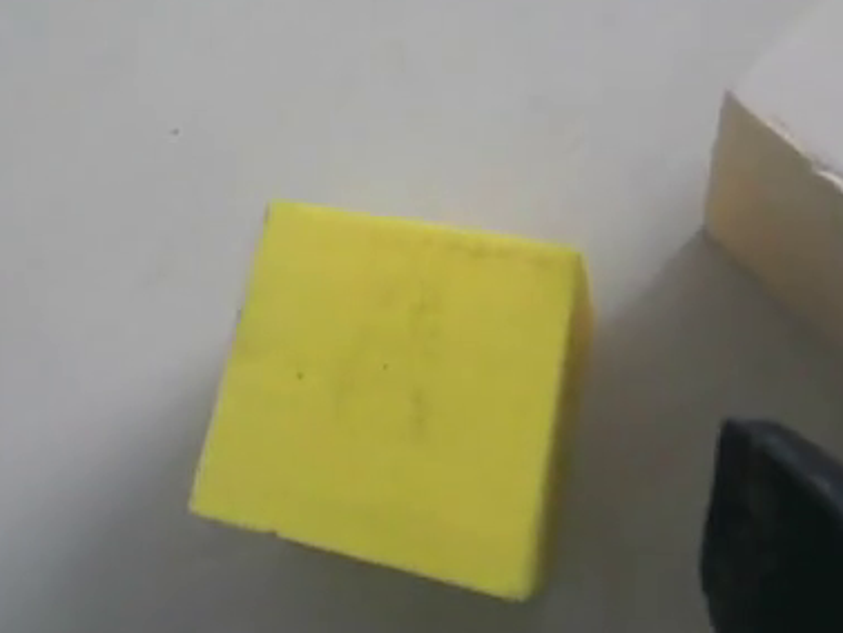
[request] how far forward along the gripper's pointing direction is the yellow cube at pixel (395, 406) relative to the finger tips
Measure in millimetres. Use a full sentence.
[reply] Projected onto the approach axis, the distance from the fingertips to the yellow cube at pixel (395, 406) comes to 64 millimetres.
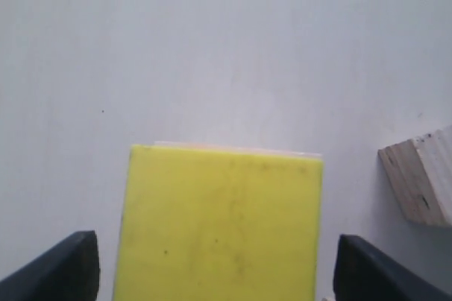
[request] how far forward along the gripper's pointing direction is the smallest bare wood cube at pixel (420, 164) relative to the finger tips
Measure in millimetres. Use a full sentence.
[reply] Projected onto the approach axis, the distance from the fingertips to the smallest bare wood cube at pixel (420, 164) comes to 84 millimetres.
